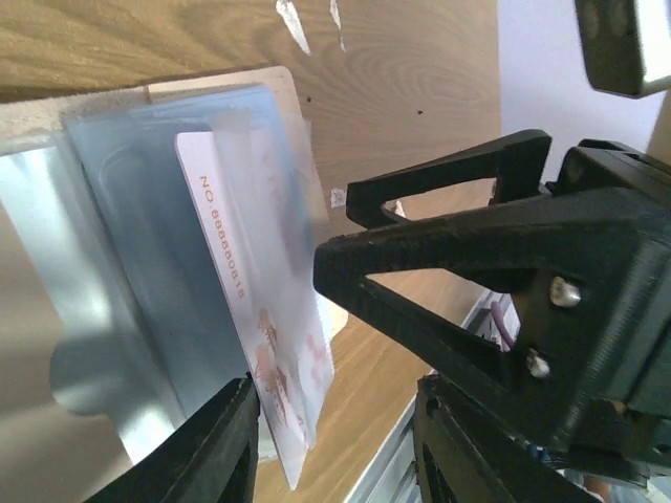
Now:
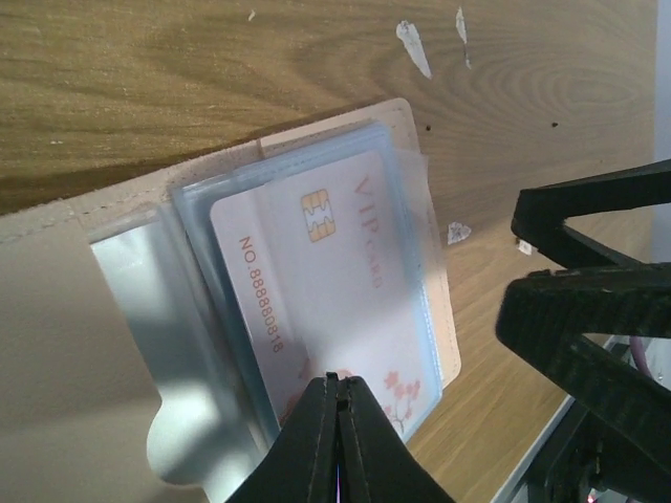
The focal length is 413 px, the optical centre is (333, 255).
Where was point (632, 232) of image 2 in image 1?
hidden
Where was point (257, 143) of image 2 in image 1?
[145, 89]
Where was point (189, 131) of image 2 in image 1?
[73, 69]
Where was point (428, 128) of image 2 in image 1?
[309, 99]
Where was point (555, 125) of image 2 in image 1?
[420, 112]
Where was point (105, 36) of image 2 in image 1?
out of view
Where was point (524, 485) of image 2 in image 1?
[410, 431]
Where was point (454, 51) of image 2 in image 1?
[330, 34]
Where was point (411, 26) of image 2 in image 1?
[290, 4]
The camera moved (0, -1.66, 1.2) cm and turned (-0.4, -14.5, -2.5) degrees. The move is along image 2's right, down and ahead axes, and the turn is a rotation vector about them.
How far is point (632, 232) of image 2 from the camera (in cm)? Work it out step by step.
Match in image 1: hidden, so can't triangulate
Estimated depth: about 38.4 cm
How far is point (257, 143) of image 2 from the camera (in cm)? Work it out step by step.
Match in image 1: (145, 89)
Lens distortion: small
Corrected for the turn = (145, 89) rotated by (0.4, 14.5, 2.5) degrees = (267, 93)
Shift in y = 93 - 143 = -50 px
Pixels from centre = 93 - 255 = -162 px
Depth = (focal length * move down - pixels from centre * move ahead) / shift = (413 * (-1.66) - (-162) * 1.2) / (-50) = (-685.58 - (-194.4)) / (-50) = -491.18 / (-50) = 9.8 cm
